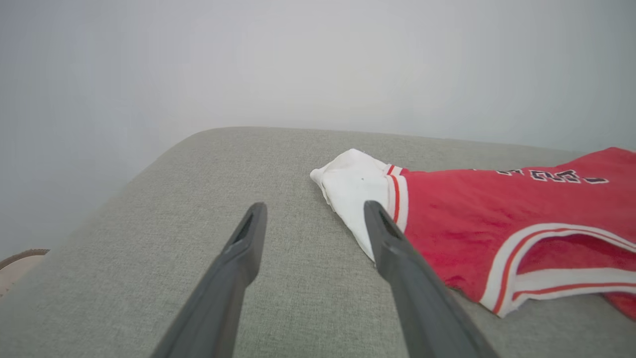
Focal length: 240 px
The scene depth at point x=471, y=94 is 0.52 m.
The distance of the garment at pixel x=472, y=218 from point x=57, y=266 is about 0.39 m.
The depth of the garment at pixel x=472, y=218 is 0.21 m.
From the viewpoint of this photo, point x=556, y=89 is 0.50 m away.
The range from the camera to point x=57, y=266 is 0.22 m.
Seen from the camera, point x=322, y=265 lies at a depth of 0.21 m.
